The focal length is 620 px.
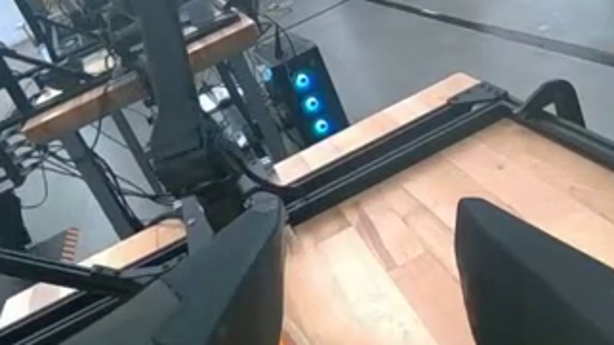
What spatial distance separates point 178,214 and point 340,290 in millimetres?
354

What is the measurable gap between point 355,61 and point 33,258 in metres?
3.308

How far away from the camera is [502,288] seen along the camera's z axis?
0.087 m

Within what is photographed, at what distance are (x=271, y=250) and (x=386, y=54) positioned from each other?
3768mm

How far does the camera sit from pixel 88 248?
9.928ft

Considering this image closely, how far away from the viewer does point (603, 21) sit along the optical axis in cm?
297.2

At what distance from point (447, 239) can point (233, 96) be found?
78.43 inches

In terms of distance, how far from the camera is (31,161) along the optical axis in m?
2.100

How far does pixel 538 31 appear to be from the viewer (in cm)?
318.7

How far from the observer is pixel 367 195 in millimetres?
752

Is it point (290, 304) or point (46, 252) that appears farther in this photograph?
point (46, 252)

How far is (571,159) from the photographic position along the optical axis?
2.129 feet

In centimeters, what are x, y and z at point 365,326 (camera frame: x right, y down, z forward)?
(5.2, 13.7, 56.0)

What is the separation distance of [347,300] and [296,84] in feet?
7.289

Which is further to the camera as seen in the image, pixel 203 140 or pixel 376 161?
pixel 376 161

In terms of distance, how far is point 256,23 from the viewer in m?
2.020

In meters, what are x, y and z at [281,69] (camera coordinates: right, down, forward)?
(-0.113, -0.462, 2.741)

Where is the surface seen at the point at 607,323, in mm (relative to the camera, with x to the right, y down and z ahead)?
(31, 15, 64)

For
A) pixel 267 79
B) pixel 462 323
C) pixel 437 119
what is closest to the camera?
pixel 462 323

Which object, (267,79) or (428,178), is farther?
(267,79)

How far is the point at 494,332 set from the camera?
0.091 meters

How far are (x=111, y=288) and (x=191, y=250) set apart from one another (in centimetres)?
10.0

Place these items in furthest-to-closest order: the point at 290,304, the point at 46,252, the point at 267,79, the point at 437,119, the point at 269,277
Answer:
1. the point at 46,252
2. the point at 267,79
3. the point at 437,119
4. the point at 290,304
5. the point at 269,277
